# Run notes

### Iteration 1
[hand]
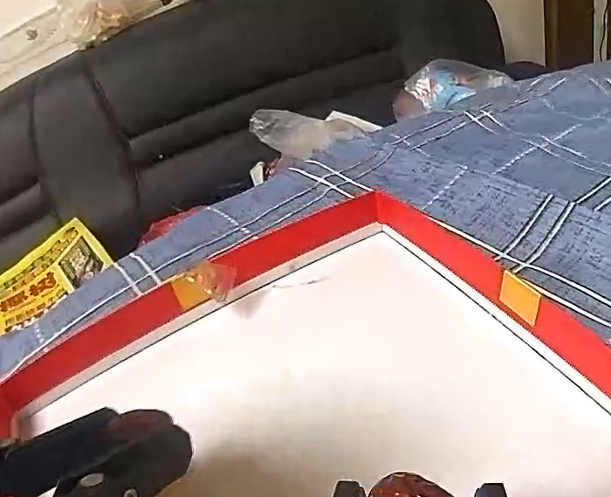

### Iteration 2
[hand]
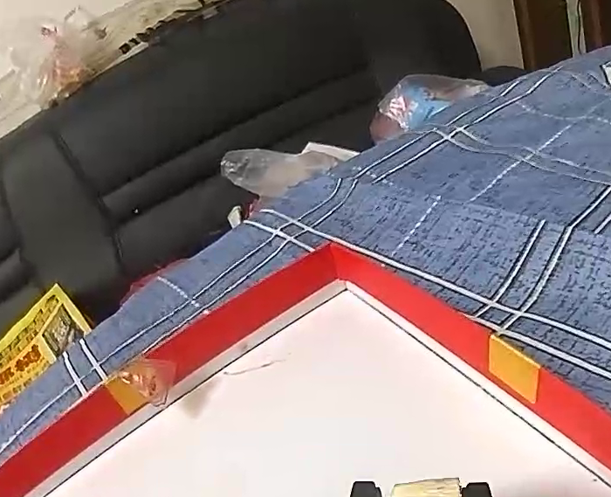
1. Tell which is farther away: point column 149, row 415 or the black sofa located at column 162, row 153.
the black sofa located at column 162, row 153
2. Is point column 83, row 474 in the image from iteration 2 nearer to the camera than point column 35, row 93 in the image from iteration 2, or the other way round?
point column 83, row 474 in the image from iteration 2
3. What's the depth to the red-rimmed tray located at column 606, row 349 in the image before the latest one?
18.7 centimetres
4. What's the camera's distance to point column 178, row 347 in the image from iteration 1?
29.1 centimetres
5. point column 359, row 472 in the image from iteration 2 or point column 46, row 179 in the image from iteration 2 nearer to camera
point column 359, row 472 in the image from iteration 2
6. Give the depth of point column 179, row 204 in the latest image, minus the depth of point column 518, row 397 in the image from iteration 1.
85.1 centimetres
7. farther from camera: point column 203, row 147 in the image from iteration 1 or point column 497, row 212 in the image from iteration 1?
point column 203, row 147 in the image from iteration 1
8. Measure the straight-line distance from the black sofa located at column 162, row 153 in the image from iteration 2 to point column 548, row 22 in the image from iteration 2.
95.5 centimetres
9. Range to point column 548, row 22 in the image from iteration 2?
117.9 centimetres
